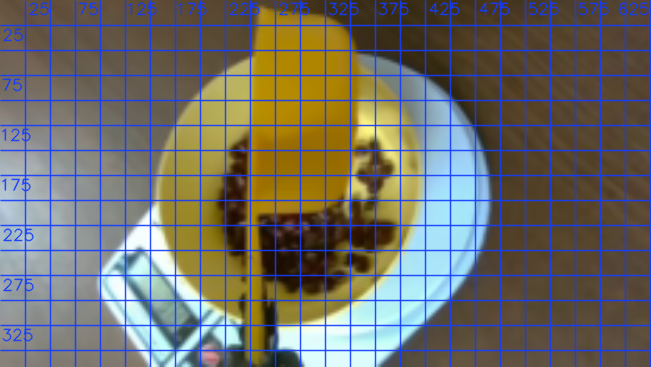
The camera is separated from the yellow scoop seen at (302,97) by 136mm.
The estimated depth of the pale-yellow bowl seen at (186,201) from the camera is 243mm.
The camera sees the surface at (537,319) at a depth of 264mm.
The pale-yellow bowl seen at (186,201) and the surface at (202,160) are 22mm apart.
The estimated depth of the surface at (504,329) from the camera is 267mm.
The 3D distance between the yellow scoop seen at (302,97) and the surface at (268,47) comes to 17mm.
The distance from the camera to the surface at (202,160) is 251mm.
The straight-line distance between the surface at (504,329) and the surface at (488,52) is 145mm.
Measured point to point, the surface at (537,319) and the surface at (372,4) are 197mm apart.
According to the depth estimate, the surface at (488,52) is 296mm from the camera.
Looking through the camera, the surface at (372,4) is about 321mm away.
